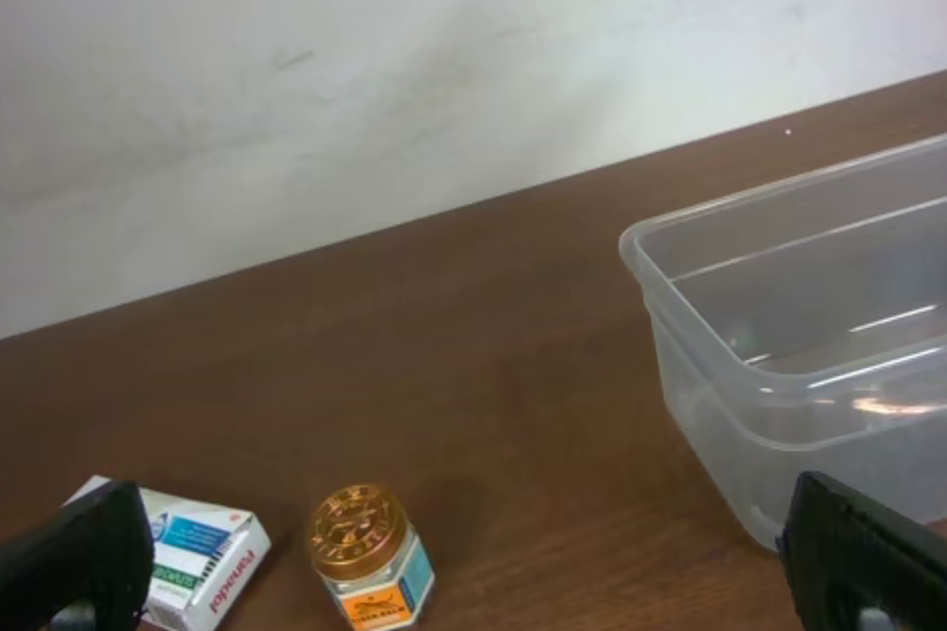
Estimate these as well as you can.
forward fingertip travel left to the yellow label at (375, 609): 0.106 metres
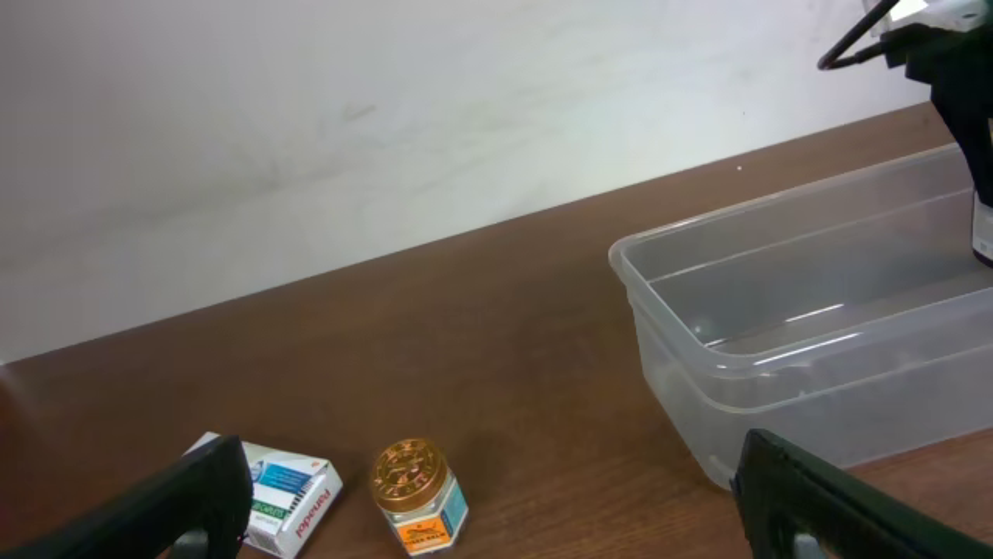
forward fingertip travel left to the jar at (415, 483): 0.111 metres
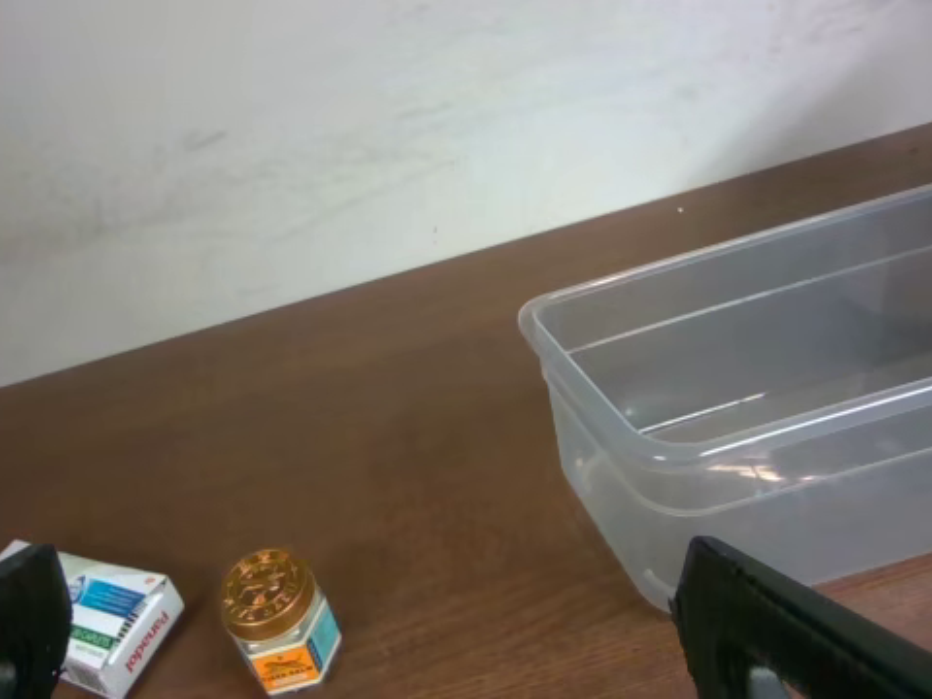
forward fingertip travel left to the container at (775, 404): 0.231 metres
